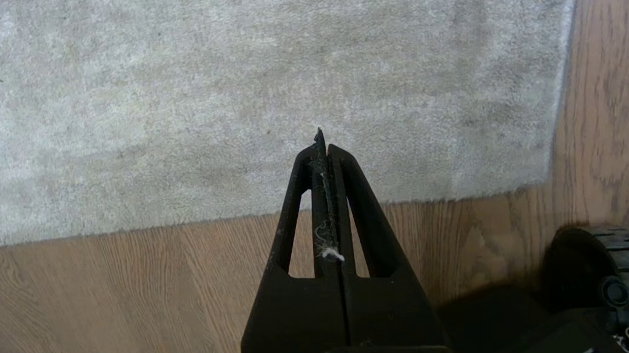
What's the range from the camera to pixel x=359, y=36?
Around 41.9 cm.
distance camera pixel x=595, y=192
Around 51.2 cm.
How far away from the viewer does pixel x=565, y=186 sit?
Around 50.9 cm.
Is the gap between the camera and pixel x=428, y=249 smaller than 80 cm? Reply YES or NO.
YES.
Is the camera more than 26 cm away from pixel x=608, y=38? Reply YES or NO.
YES.
